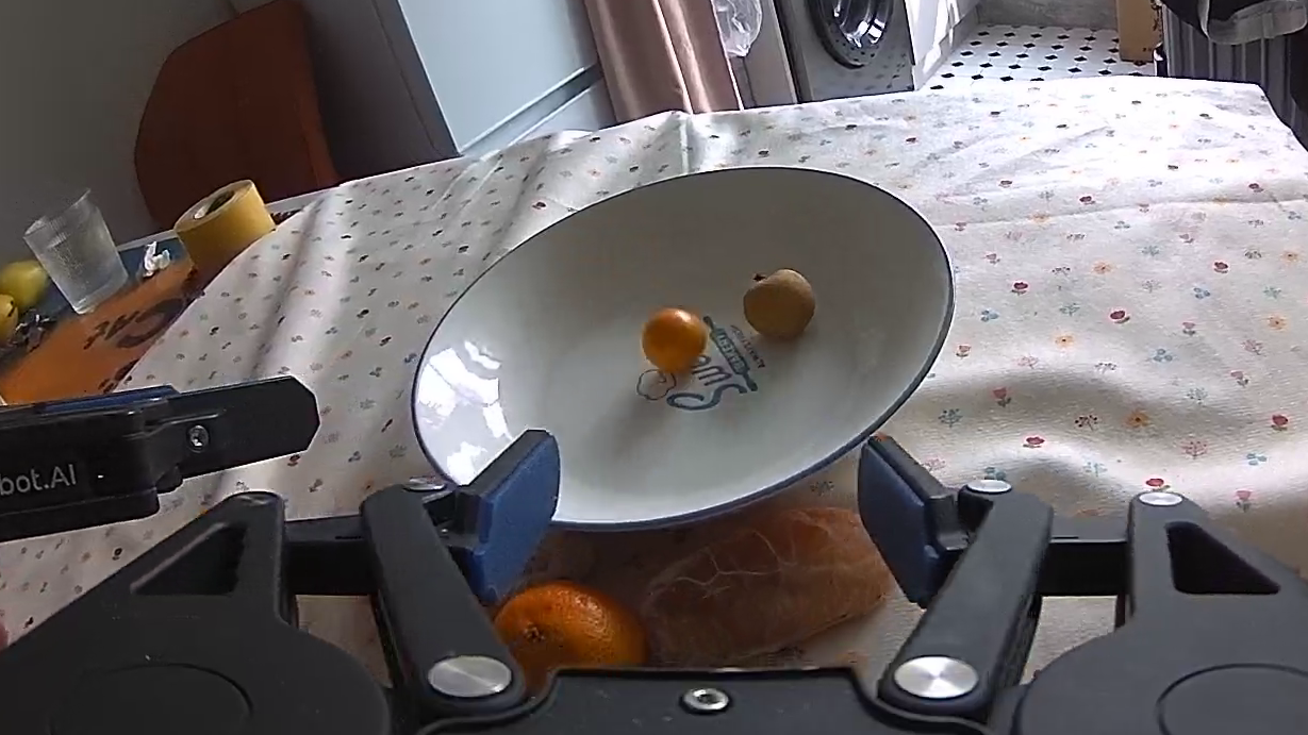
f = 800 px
Prompt: 1 centimetre wide hole, the brownish round fruit at x=778, y=303 pass or not
Yes or no?
Response: No.

Prompt: I'm wondering whether the small orange fruit at x=673, y=339 is less wide than 6 centimetres. Yes or no?
Response: Yes.

Prompt: Depth reading at the brownish round fruit at x=778, y=303? In cm, please. Just the number.
Response: 31

Prompt: In the actual world, the brownish round fruit at x=778, y=303 is how far from the small orange fruit at x=673, y=339? In cm, please. Just the number.
Response: 4

Prompt: Who's farther from the camera here, the white plate or the yellow tape roll?
Response: yellow tape roll

